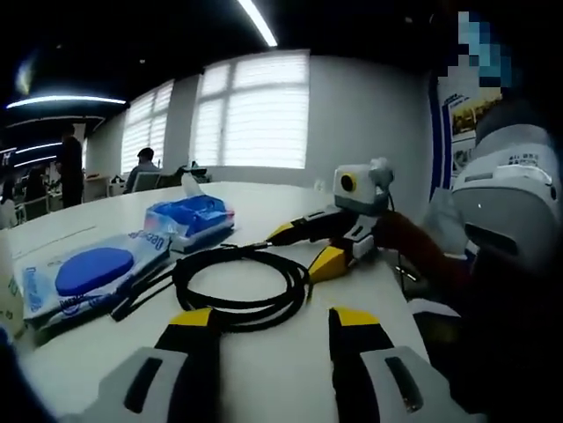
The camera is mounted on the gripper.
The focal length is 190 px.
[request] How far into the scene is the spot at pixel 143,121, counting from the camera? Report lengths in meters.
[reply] 2.813 meters
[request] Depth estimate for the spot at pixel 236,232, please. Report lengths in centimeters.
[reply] 33.0 centimeters
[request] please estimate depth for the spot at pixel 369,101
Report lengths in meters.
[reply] 1.753 meters
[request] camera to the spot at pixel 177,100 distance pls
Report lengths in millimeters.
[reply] 2512 millimeters
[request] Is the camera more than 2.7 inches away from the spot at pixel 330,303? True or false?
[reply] true
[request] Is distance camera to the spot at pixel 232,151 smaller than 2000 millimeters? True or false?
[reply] false
